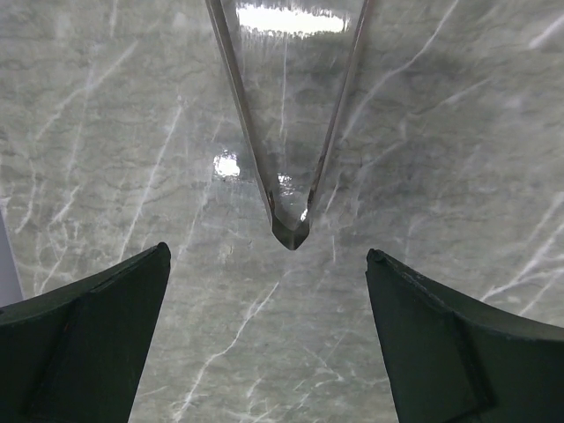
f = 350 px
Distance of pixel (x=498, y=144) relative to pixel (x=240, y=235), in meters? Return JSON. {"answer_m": 0.163}
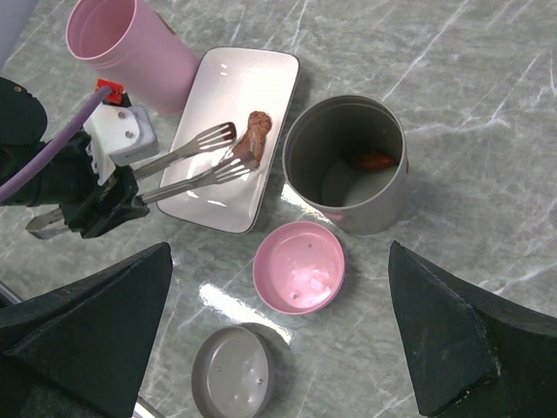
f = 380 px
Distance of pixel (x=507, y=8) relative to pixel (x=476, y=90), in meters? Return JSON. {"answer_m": 0.112}
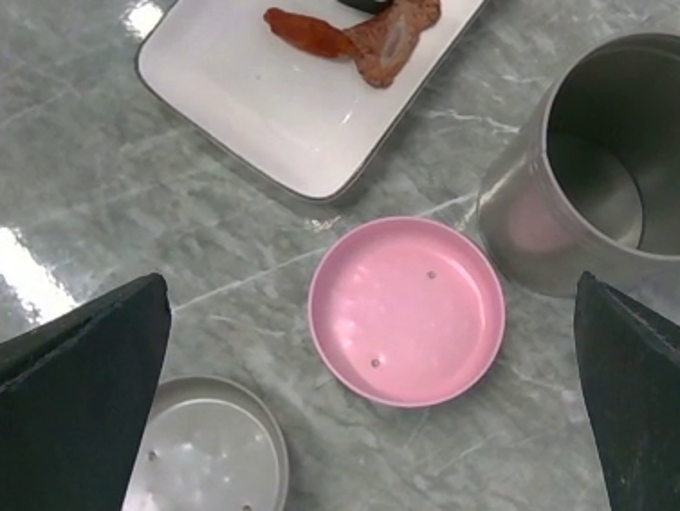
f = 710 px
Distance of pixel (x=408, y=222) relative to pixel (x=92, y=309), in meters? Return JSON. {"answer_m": 0.313}
